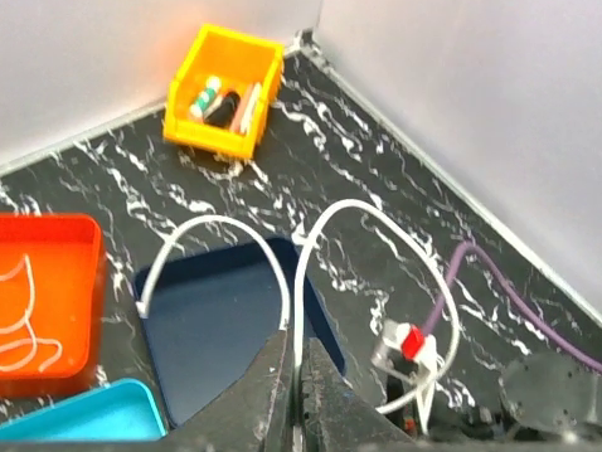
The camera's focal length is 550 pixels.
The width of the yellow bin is 12.7 cm.
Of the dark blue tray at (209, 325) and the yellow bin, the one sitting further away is the yellow bin.
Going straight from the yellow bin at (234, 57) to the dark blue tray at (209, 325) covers 40.5 cm.
